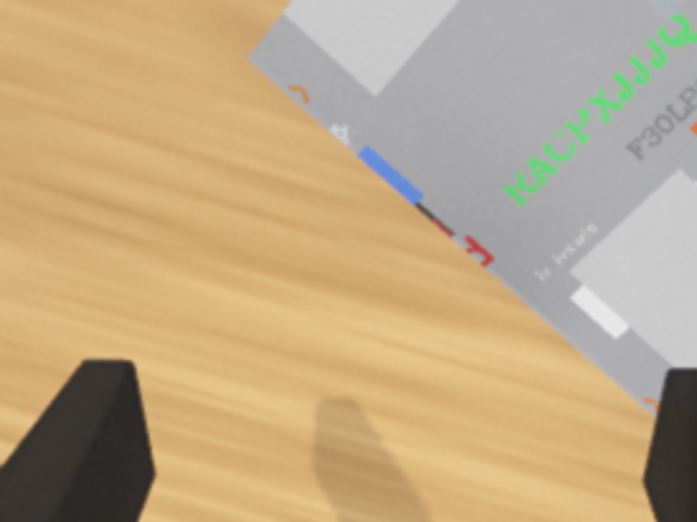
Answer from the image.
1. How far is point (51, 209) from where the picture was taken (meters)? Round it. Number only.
0.16
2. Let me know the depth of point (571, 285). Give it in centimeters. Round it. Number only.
13
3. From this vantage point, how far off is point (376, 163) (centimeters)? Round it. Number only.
13
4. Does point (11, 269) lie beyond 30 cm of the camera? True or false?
False.
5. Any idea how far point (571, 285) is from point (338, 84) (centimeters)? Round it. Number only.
5
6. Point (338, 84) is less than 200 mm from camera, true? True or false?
True.
